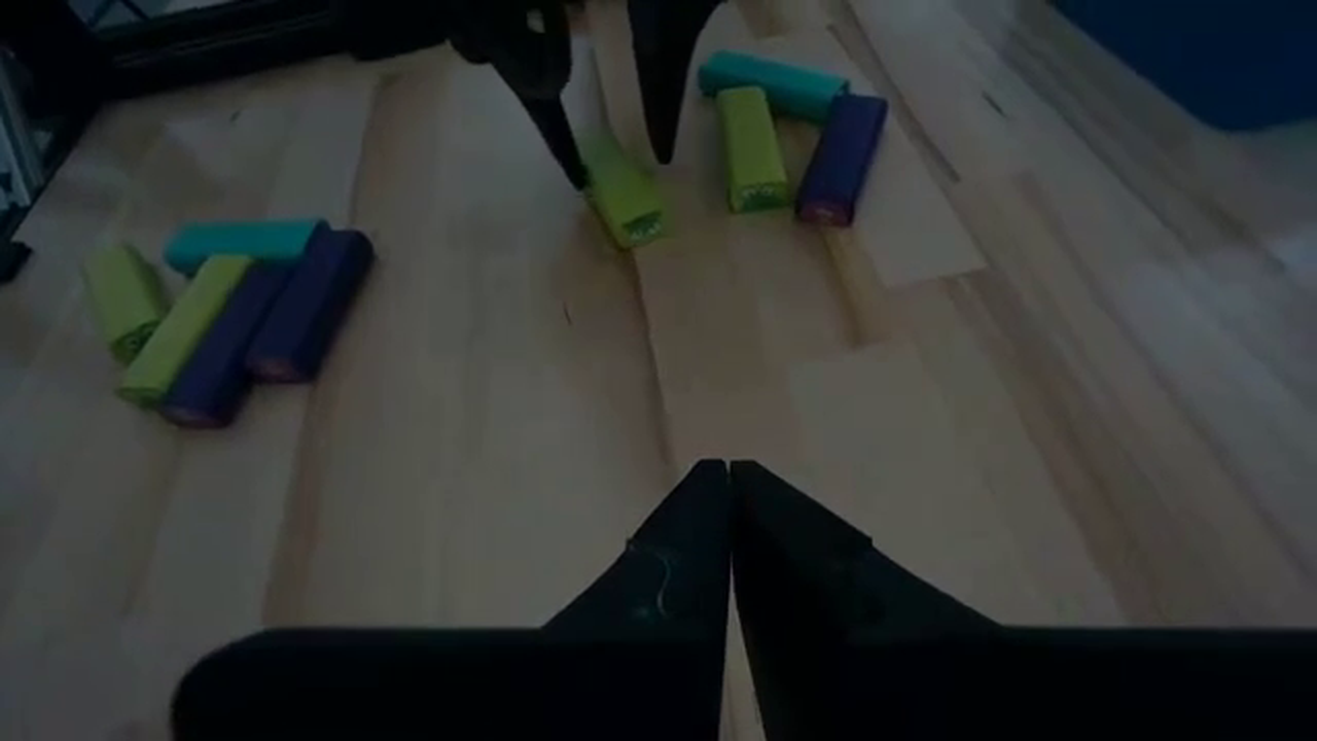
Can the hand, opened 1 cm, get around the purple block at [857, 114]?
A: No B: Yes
A
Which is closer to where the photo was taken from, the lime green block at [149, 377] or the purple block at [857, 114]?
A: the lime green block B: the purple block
A
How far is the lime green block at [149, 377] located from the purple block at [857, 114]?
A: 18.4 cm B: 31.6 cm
B
